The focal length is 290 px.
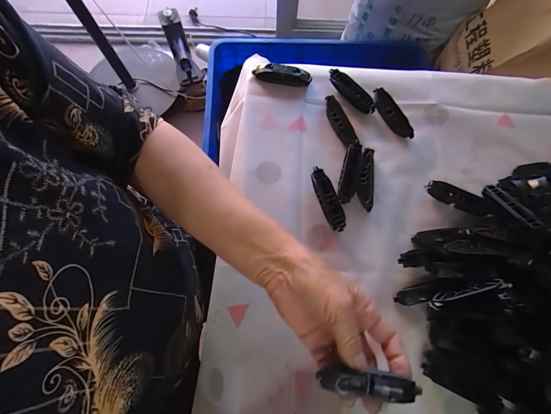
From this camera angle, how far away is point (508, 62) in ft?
1.940

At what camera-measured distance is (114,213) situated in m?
0.251

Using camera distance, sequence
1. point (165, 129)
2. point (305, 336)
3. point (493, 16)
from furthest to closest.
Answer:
point (493, 16) → point (165, 129) → point (305, 336)

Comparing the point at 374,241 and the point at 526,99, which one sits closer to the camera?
the point at 374,241

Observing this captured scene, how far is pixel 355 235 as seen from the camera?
1.150 ft

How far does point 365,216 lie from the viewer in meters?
0.358

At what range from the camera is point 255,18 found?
1184 millimetres

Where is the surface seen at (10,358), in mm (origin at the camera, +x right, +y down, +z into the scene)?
(-155, 89, 172)

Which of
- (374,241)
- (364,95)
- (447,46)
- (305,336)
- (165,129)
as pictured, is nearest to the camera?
(305,336)

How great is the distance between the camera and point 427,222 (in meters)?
0.360

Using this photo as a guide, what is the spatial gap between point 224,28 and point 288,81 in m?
0.953

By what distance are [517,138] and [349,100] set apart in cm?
22.6

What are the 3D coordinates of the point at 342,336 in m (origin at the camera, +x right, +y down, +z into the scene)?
(0.055, 0.106, 0.242)

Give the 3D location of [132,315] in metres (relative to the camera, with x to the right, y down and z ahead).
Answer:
(-0.133, 0.101, 0.272)

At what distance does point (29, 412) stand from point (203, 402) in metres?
0.190

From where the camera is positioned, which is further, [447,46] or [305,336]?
[447,46]

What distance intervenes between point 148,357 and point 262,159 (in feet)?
0.825

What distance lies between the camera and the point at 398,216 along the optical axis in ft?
1.186

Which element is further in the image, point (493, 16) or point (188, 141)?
point (493, 16)

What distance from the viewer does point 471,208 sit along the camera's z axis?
35.8cm

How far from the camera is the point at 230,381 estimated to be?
311 mm

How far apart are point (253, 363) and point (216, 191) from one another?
18.4 cm

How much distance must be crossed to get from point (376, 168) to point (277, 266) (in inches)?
7.65
